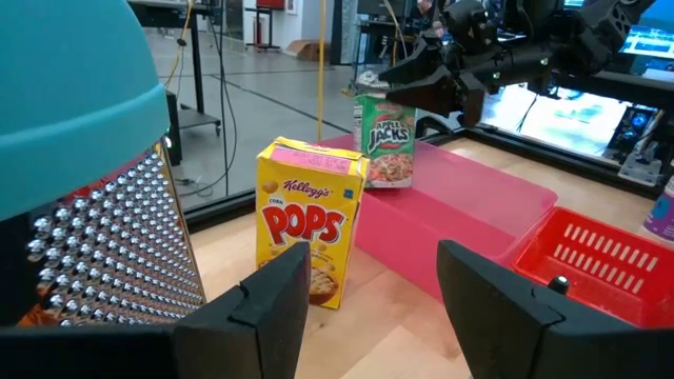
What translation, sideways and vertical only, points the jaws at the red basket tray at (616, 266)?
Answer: right by 26.2 centimetres, down by 12.6 centimetres
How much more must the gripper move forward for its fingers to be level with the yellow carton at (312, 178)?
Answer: around 12.6 centimetres
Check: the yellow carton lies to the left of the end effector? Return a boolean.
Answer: true
